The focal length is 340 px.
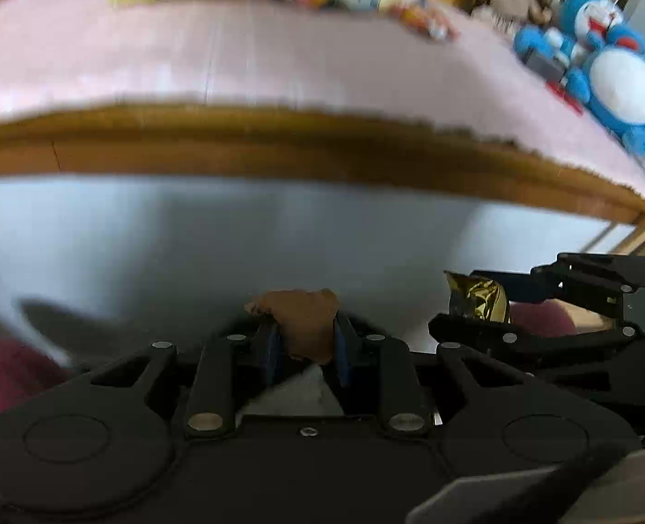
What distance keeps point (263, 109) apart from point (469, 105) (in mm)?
154

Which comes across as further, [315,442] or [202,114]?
[202,114]

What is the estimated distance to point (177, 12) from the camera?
0.641 feet

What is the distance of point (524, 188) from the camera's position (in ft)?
0.83

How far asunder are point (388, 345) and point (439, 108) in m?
0.17

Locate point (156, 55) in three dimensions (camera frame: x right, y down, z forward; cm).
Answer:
(-9.5, -11.8, 15.4)

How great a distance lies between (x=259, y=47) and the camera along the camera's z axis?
183 millimetres

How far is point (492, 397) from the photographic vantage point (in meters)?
0.07

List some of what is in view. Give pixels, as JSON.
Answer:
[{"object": "gold wrapper", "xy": [478, 296]}, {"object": "crumpled brown wrapper", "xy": [304, 322]}]

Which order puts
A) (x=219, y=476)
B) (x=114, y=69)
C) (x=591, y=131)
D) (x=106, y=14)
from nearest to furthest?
1. (x=219, y=476)
2. (x=114, y=69)
3. (x=106, y=14)
4. (x=591, y=131)

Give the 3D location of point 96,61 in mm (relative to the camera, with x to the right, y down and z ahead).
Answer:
(-130, -113, 140)

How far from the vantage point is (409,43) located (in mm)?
265

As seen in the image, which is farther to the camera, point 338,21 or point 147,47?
point 338,21

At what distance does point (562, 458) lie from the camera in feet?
0.14

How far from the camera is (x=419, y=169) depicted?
0.21 m

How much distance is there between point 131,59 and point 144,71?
0.064ft

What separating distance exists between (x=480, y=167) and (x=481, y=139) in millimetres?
26

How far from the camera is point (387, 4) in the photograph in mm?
313
